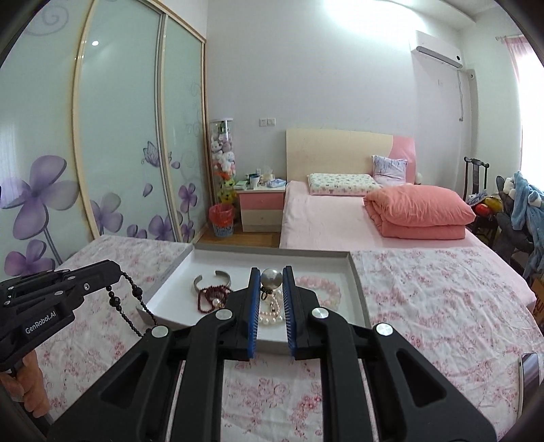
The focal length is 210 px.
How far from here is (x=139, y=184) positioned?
118.9 cm

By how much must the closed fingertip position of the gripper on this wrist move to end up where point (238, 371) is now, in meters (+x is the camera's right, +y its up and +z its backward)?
(-0.040, -0.142, -0.071)

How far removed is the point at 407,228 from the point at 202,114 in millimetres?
2185

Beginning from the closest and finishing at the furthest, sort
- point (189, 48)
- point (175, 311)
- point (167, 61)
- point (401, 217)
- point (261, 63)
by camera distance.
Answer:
1. point (175, 311)
2. point (401, 217)
3. point (167, 61)
4. point (189, 48)
5. point (261, 63)

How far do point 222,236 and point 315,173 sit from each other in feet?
3.728

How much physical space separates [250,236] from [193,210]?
0.618 meters

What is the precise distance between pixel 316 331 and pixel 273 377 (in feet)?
0.601

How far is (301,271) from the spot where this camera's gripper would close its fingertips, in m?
0.262

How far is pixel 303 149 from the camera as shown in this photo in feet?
6.740

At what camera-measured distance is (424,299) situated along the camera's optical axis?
271 millimetres

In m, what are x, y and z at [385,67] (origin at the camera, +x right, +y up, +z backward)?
(1.272, 1.719, -1.620)

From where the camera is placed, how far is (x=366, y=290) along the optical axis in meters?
0.320

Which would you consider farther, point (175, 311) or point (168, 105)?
point (168, 105)

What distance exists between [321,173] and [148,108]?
1.679 meters

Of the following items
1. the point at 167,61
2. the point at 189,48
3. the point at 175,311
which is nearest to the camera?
the point at 175,311

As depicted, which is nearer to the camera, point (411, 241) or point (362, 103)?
point (411, 241)

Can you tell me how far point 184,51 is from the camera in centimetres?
138.2

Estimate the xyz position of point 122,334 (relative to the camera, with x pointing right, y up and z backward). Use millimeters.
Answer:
(-229, -175, -225)

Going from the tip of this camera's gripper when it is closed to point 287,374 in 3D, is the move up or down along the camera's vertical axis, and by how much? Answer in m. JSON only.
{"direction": "down", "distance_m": 0.141}

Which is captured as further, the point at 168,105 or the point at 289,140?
the point at 289,140

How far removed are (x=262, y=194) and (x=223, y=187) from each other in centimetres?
46.3

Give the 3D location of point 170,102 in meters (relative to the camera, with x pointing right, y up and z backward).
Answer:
(-0.835, 0.972, -1.379)

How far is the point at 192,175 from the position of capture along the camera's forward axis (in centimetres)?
191.4

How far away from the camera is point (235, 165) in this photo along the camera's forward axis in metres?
2.262

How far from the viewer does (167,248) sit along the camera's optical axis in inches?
18.76

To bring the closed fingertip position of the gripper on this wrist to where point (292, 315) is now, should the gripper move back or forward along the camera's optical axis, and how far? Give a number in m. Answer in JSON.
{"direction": "back", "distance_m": 0.048}

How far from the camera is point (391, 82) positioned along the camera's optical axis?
1.685 m
